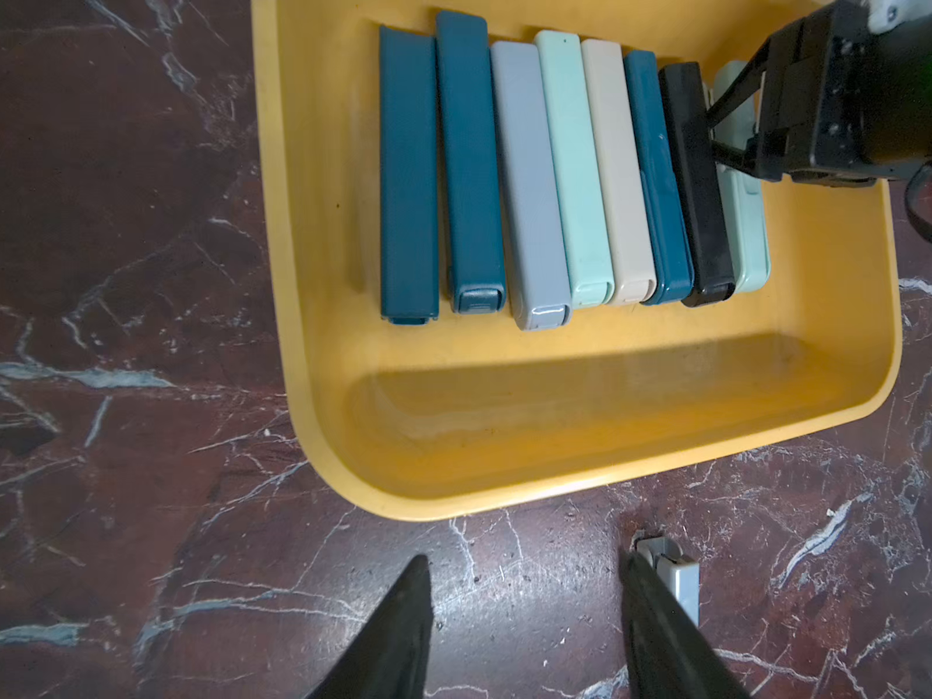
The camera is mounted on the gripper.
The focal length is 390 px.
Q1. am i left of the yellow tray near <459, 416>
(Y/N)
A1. N

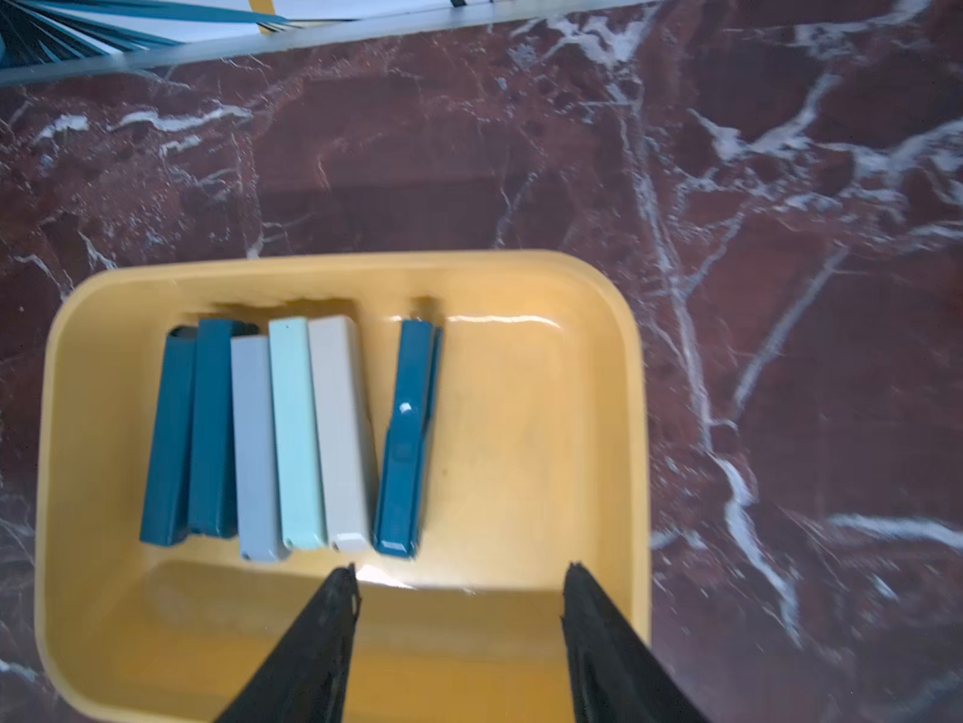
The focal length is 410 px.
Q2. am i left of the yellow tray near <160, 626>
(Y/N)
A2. N

